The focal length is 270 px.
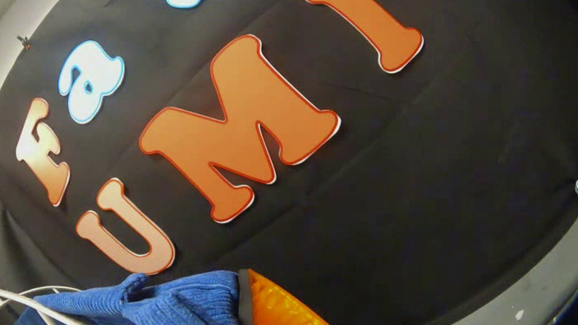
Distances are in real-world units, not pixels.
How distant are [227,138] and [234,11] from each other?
0.342 metres

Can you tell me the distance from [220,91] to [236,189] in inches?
9.71

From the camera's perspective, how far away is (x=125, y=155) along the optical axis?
0.548 m

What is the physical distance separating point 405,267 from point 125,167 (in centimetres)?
79.9

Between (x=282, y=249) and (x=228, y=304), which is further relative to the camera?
(x=282, y=249)

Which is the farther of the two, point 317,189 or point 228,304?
point 317,189

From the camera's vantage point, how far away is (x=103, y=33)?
513 mm

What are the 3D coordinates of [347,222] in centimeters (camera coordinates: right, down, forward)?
(14.1, 15.5, 58.8)

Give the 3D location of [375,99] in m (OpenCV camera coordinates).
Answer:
(0.194, -0.150, 0.540)

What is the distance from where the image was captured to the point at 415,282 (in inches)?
25.42

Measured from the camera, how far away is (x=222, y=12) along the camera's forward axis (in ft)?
1.680

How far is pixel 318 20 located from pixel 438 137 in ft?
1.323

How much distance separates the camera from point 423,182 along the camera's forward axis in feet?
1.882

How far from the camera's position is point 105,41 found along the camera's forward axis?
20.36 inches

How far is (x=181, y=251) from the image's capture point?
58.4 centimetres

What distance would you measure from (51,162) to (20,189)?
0.174 metres

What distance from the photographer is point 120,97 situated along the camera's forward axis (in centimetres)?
53.4

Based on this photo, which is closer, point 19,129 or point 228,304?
point 228,304

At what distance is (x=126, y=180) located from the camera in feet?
1.820

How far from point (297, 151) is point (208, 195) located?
0.227 metres

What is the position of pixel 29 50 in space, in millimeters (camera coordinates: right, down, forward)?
(-863, -460, 489)
